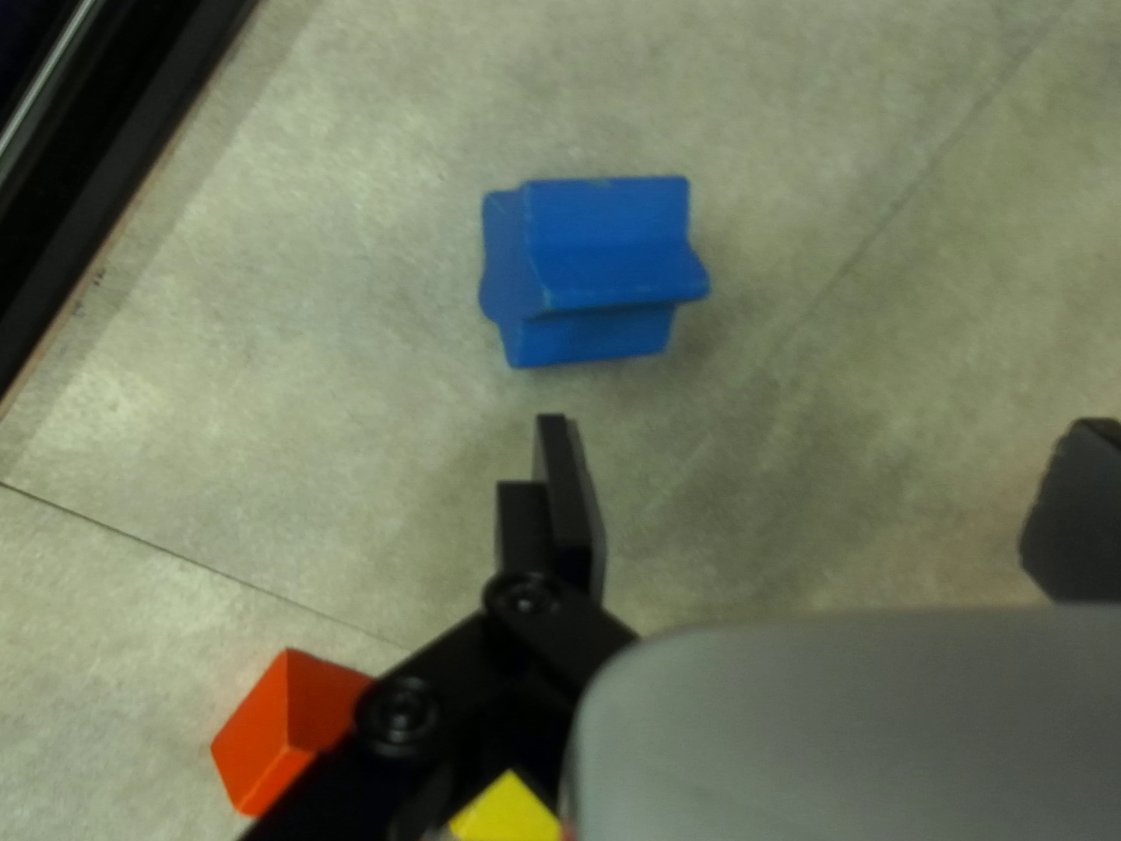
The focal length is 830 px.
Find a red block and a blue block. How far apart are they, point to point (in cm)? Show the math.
Red block: at (288, 723), depth ≈ 22.0 cm
Blue block: at (595, 269), depth ≈ 18.1 cm
Gap across the image ≈ 13.6 cm
Depth gap = 22.0 - 18.1 = 3.9 cm
Straight-line distance = √(gap across the image² + depth gap²) = √(13.6² + 3.9²) = 14.1 cm
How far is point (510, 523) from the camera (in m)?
0.128
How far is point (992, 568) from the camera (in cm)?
34.1
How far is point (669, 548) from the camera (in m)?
0.273
